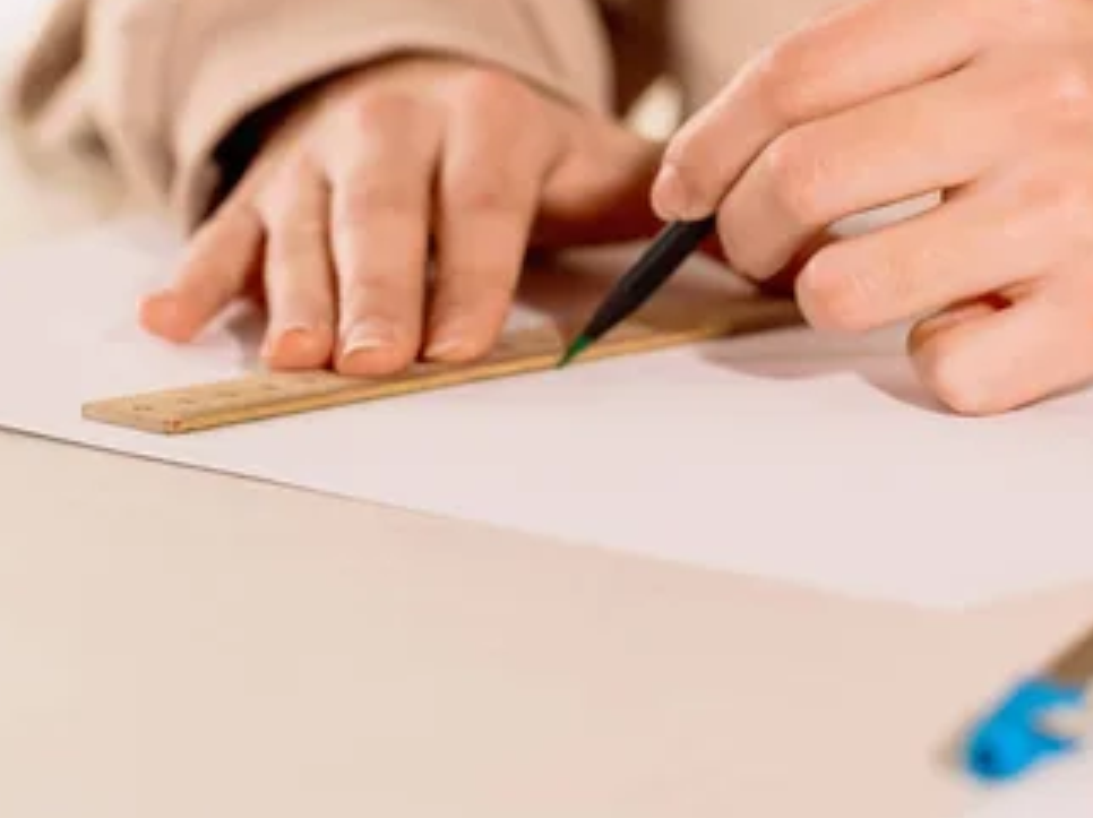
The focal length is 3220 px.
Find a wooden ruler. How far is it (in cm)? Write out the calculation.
Location: (429, 378)
Opposite edges: (89, 419), (795, 310)
Apparent size = sqrt((795 - 89)^2 + (419 - 310)^2) = 714 px
True size ≈ 16.5 cm
Distance from the camera = focal length * true size / apparent size = 3220 * 16.5 / 714 = 74.4 cm
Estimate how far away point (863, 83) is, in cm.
74.4
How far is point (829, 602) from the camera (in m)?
0.61
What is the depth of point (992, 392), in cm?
73.3
